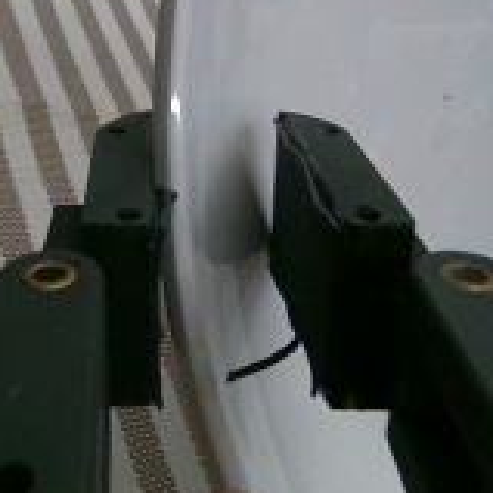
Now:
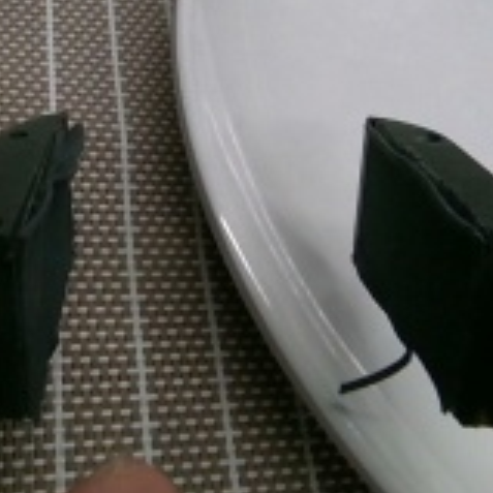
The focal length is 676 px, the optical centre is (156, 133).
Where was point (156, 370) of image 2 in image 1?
out of view
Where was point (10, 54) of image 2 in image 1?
out of view
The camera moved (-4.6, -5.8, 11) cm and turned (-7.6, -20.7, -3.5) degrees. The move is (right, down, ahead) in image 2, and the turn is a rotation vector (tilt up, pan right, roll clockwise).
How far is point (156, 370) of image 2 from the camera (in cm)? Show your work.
Match in image 1: out of view, so can't triangulate
Depth by eye ≈ 10.5 cm
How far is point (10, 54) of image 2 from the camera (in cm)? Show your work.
Match in image 1: out of view, so can't triangulate
Depth by eye ≈ 12.9 cm
